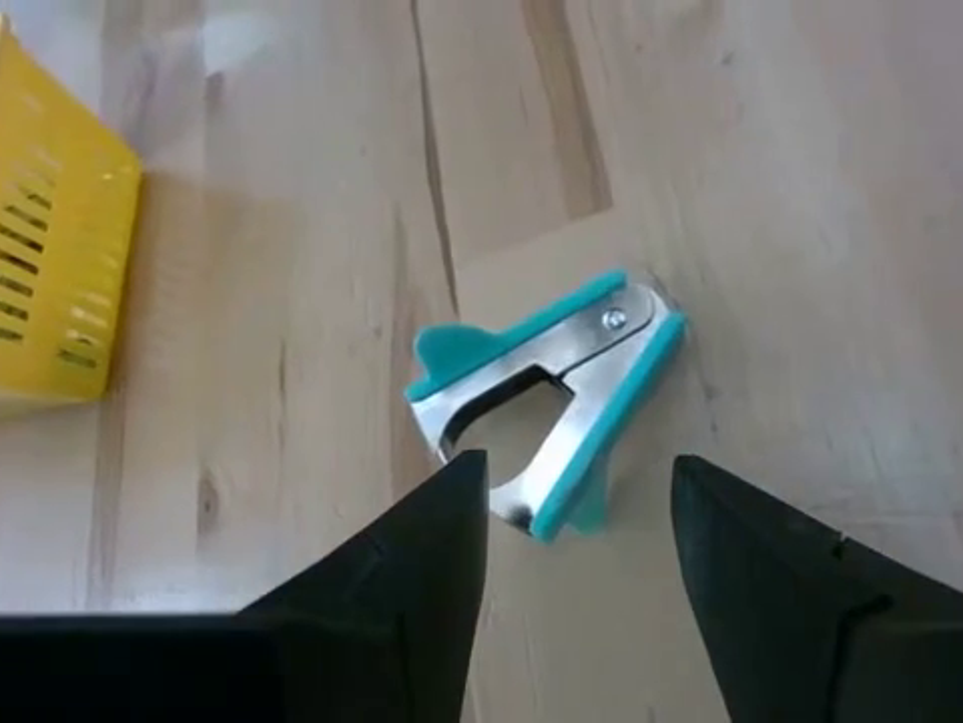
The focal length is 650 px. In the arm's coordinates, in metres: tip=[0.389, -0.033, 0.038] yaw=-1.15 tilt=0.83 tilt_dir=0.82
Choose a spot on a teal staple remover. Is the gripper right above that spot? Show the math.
Teal staple remover: pixel (592, 344)
Spot straight below the gripper: (629, 512)
Gap right in the image ≈ -0.001 m
Gap up in the image ≈ 0.032 m
Image right, in the arm's axes = (cos(yaw), sin(yaw)) = (cos(-1.15), sin(-1.15)) = (0.408, -0.913)
Image up, in the arm's axes = (-sin(yaw), cos(yaw)) = (0.913, 0.408)
Move = gap right * image right + gap up * image up = -0.001 * (0.408, -0.913) + 0.032 * (0.913, 0.408) = (0.029, 0.014) m
New position = tip + move = (0.389, -0.033) + (0.029, 0.014) = (0.418, -0.019) m
Length of the move = sqrt(0.029^2 + 0.014^2) = 0.032 m
Lined up (within 0.02 m)? 0.032 >= 0.02, so no
